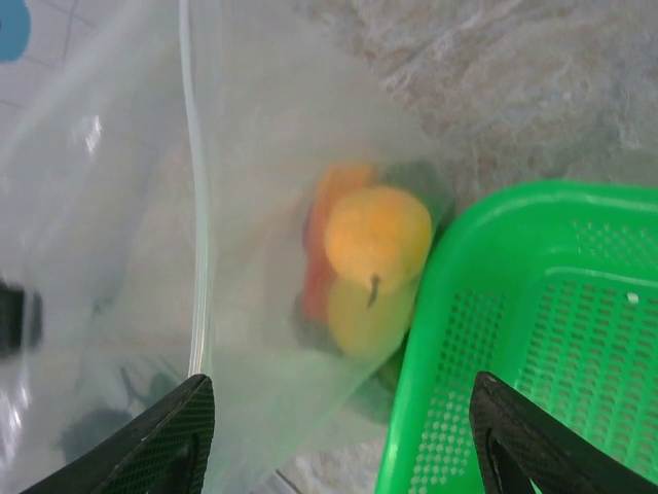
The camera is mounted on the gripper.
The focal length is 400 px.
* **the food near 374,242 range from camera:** 22.0 cm.
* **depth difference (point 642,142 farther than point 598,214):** 6.2 cm.
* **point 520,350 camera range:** 28.4 cm.
